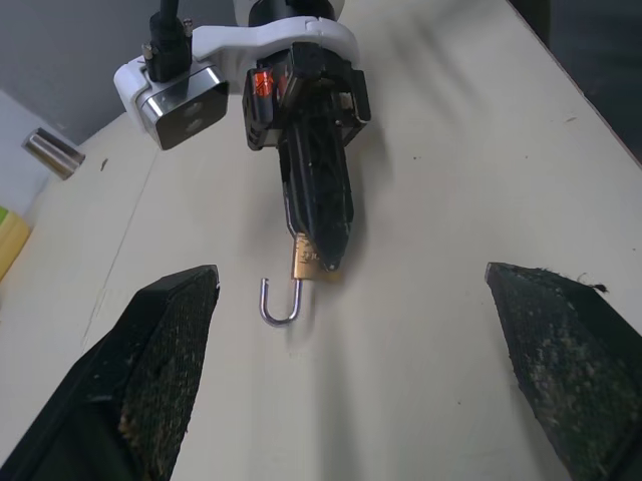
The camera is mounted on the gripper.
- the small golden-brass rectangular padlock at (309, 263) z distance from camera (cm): 19
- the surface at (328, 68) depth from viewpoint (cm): 17
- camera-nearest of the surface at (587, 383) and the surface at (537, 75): surface at (587, 383)
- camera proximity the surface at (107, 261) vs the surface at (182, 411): surface at (182, 411)
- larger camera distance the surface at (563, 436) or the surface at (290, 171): surface at (290, 171)
